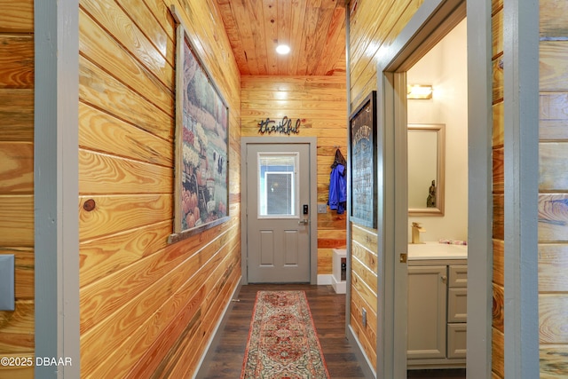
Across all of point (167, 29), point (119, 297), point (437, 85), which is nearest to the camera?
point (119, 297)

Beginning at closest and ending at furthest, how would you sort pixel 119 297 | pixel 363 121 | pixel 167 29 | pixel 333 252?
pixel 119 297 < pixel 167 29 < pixel 363 121 < pixel 333 252

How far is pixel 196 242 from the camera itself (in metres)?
1.77

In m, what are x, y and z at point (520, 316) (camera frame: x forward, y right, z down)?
(0.72, 0.65, 0.35)

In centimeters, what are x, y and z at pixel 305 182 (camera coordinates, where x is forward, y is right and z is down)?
(396, 33, -11)

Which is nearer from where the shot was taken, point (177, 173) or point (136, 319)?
point (136, 319)

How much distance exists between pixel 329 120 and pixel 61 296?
3769 mm

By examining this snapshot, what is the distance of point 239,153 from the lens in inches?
150

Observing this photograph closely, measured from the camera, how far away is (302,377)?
6.31 ft

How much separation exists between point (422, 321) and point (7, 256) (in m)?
2.26

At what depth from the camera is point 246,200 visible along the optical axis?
395 cm

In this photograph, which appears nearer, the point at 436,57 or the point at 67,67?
the point at 67,67

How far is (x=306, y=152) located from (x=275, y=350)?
8.53 ft

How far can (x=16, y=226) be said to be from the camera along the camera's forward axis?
644 millimetres

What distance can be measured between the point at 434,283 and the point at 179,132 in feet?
6.56

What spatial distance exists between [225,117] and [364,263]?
74.2 inches

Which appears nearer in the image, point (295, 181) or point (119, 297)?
point (119, 297)

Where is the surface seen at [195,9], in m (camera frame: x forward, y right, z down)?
(1.83, -0.61, -1.25)

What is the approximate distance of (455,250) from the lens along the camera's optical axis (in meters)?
2.13

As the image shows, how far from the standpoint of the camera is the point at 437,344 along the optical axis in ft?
6.33

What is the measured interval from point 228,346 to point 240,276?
153 centimetres

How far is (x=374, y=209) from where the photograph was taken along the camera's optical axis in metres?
1.78

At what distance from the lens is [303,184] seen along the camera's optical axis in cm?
396
